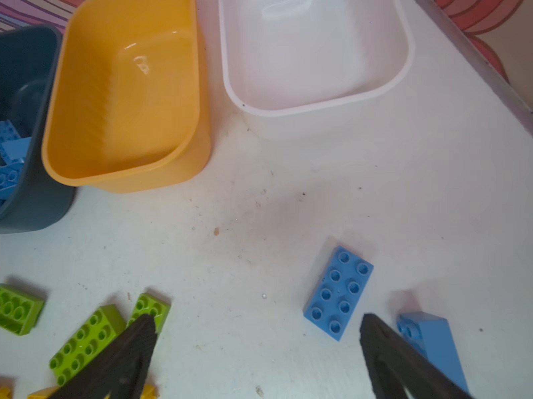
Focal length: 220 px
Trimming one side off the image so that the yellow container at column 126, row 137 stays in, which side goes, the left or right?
right

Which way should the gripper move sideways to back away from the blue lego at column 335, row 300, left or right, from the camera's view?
left

